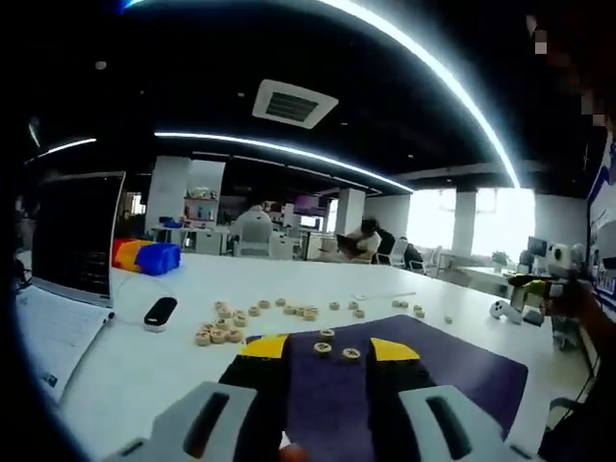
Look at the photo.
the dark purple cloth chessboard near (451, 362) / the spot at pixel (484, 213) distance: 5.1 metres
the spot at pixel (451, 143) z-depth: 2.6 metres
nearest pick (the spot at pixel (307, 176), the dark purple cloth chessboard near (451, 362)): The dark purple cloth chessboard near (451, 362)
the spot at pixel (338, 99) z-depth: 2.0 metres
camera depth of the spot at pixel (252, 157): 4.7 metres
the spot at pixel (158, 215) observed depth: 3.6 metres
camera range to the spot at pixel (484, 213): 3.7 metres
